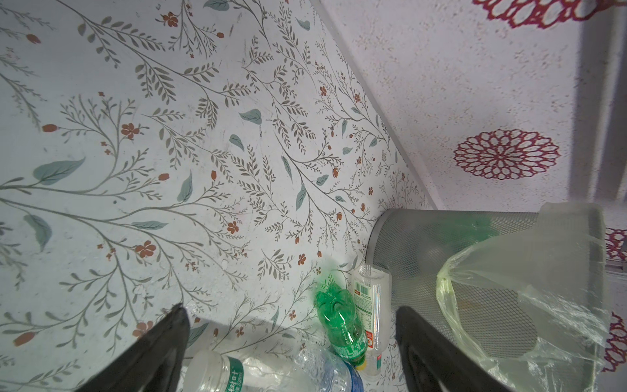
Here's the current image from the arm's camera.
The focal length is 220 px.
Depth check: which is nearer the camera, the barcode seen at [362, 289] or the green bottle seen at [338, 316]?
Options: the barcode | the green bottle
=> the green bottle
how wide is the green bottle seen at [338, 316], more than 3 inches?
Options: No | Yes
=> No
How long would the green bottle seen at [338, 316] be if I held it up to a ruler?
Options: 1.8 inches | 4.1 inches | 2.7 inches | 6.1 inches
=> 6.1 inches
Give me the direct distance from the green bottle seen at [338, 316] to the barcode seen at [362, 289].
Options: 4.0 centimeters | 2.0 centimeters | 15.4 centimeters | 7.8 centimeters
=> 7.8 centimeters
